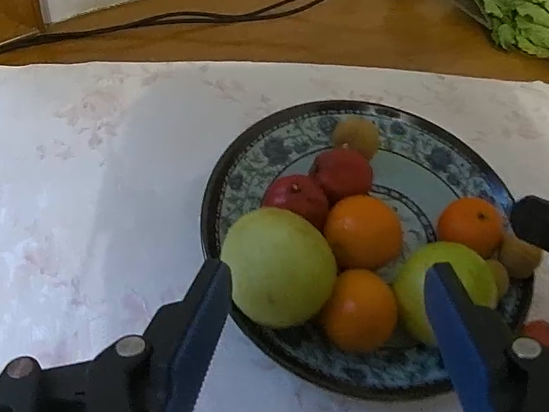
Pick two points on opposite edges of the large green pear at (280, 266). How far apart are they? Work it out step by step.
Actual span: about 4.7 cm
Endpoints: (262, 207), (298, 325)
Span in the image = sqrt((298 - 262)^2 + (325 - 207)^2) = 123 px
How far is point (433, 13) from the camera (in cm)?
43.6
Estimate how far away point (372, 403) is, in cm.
14.9
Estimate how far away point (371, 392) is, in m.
0.137
